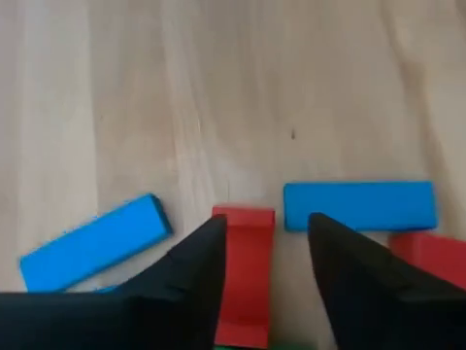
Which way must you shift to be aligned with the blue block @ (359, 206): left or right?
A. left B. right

B. right

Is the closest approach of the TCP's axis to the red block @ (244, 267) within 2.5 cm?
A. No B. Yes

A. No

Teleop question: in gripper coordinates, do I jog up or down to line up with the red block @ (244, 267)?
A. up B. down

B. down

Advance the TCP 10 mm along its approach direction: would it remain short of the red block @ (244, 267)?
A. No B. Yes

B. Yes

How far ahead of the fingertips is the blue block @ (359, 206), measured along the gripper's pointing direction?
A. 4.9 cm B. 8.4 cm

A. 4.9 cm

